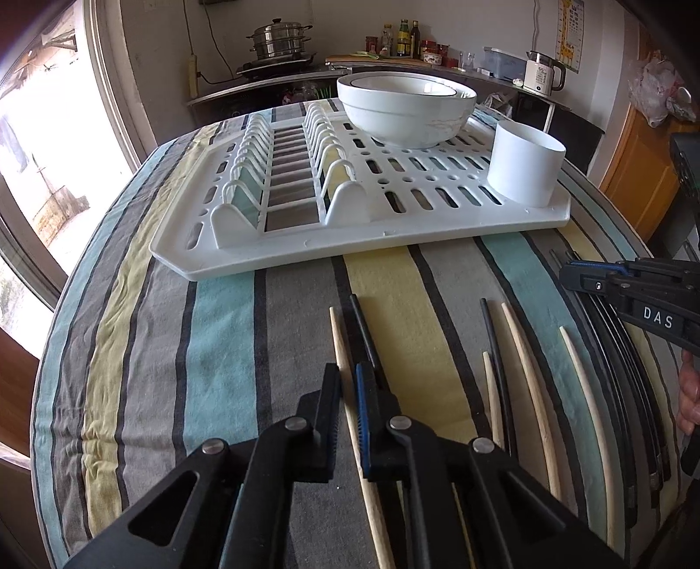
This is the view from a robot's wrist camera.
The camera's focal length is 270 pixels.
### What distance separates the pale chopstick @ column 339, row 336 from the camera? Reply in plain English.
Measured from the camera, the pale chopstick @ column 339, row 336 is 13.9 centimetres away.

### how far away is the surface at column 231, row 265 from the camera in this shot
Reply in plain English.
The distance between the lens and the surface at column 231, row 265 is 15.3 centimetres.

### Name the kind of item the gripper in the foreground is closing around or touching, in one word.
Chopstick

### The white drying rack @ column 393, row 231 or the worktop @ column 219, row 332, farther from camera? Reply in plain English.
Of the white drying rack @ column 393, row 231 and the worktop @ column 219, row 332, the more distant from the viewpoint is the white drying rack.

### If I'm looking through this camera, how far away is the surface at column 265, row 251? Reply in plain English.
From the viewpoint of this photo, the surface at column 265, row 251 is 16.3 centimetres away.

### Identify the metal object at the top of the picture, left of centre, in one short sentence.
It is a metal cooking pot with a lid.

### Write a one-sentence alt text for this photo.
A black gripper reaches over light and dark chopsticks on a striped tablecloth, with a white dish rack behind them.

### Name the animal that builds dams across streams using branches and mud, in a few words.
The beaver

